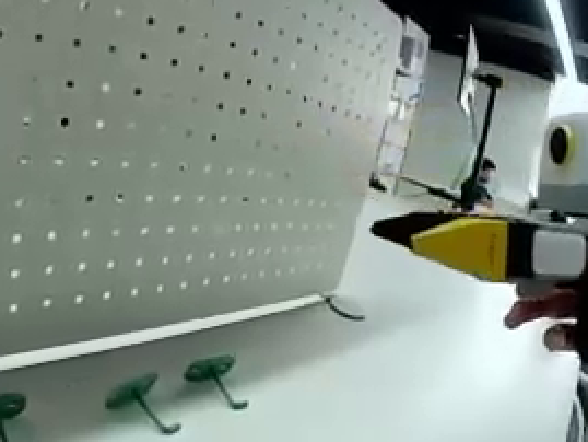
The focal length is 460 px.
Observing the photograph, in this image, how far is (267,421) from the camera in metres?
0.32

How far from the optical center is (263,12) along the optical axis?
36.1 cm

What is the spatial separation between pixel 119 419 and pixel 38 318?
0.09 meters

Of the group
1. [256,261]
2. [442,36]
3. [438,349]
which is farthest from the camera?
[442,36]

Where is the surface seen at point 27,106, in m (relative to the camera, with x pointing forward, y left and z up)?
(0.237, 0.152, 0.075)

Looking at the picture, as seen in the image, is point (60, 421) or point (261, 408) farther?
point (261, 408)

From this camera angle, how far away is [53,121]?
0.26 m

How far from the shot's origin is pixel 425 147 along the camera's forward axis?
5.26 m

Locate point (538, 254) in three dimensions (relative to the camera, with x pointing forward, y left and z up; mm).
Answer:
(208, -124, -11)

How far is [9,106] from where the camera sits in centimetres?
22.9

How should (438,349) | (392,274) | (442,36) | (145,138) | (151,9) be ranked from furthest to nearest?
1. (442,36)
2. (392,274)
3. (438,349)
4. (145,138)
5. (151,9)

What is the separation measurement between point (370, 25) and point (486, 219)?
346 mm

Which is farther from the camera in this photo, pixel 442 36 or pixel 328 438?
pixel 442 36

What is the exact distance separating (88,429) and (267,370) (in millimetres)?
174

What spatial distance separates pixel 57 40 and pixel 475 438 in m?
0.45

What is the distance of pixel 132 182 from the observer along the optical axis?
12.45 inches

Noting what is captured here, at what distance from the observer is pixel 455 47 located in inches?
202.67

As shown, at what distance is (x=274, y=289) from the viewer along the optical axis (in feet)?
1.64

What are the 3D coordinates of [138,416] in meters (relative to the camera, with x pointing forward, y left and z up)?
(0.276, 0.100, -0.130)

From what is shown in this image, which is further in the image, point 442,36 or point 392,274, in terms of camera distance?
point 442,36

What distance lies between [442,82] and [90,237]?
555.2 centimetres

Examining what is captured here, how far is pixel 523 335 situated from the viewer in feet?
2.32

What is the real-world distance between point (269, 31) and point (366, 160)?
232 mm
